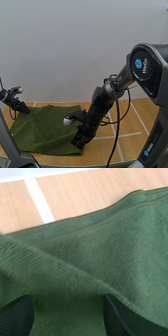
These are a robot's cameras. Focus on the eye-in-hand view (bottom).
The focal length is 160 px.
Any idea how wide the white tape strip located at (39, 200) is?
Approximately 0.5 in.
